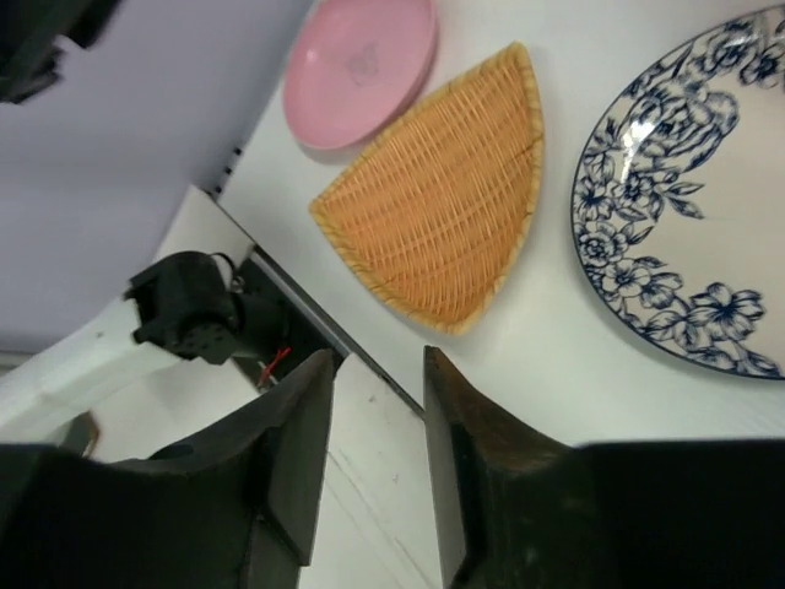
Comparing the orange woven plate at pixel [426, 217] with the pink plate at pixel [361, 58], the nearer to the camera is the orange woven plate.
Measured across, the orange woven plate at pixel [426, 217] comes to 18.3 centimetres.
